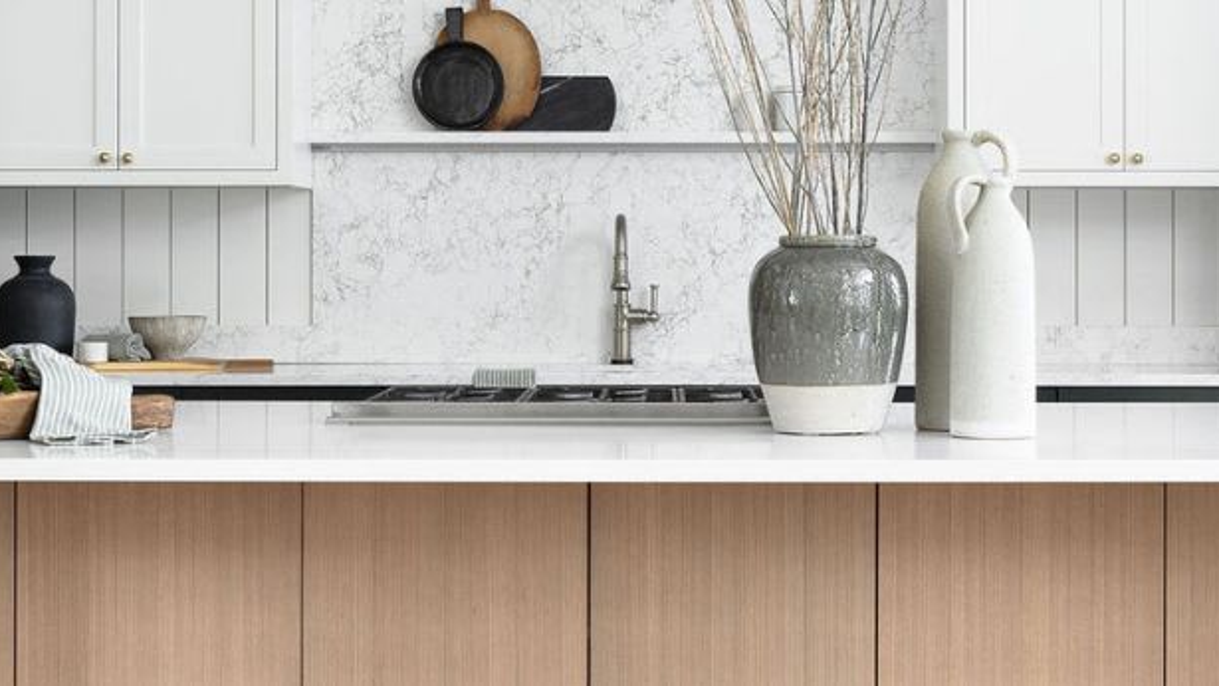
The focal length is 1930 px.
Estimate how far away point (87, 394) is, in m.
1.733
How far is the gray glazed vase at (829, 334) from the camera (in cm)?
178.8
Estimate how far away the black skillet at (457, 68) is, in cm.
406.2
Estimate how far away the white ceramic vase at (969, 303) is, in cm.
181.3
